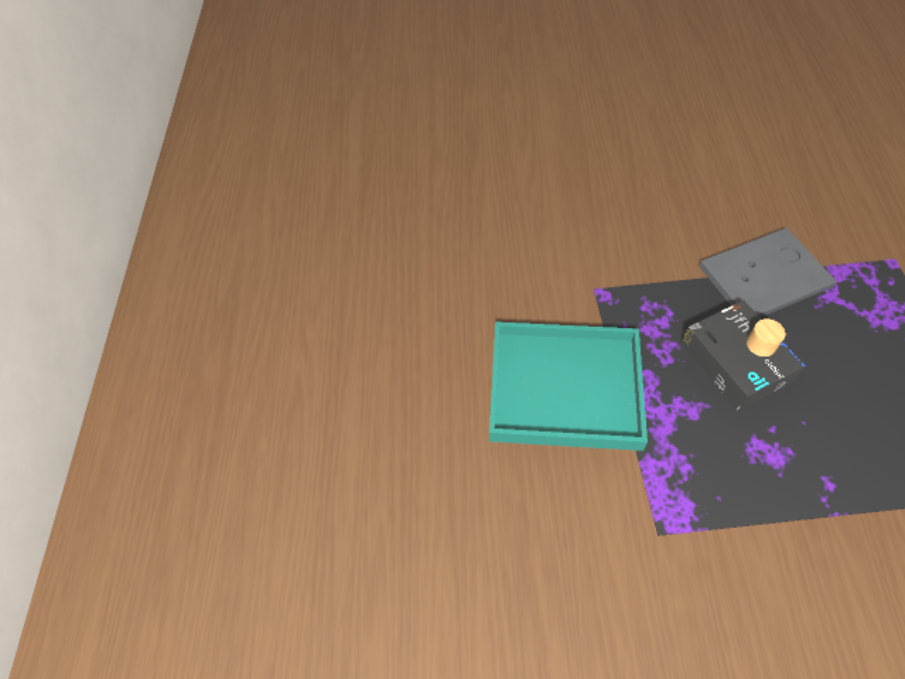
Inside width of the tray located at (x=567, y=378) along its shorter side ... 11.9 cm
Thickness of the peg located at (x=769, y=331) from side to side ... 2.9 cm
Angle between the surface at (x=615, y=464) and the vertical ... 90 deg
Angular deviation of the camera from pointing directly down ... 33 deg
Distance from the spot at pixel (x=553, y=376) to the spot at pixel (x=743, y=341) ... 19.3 cm
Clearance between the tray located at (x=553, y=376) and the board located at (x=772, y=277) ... 11.8 cm
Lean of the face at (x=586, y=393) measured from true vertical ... 90 deg
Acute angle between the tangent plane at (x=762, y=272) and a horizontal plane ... 1 deg
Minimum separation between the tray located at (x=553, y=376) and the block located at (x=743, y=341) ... 4.8 cm
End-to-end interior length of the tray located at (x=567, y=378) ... 14.0 cm
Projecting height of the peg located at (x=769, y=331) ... 2.4 cm
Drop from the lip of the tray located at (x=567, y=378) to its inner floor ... 1.6 cm
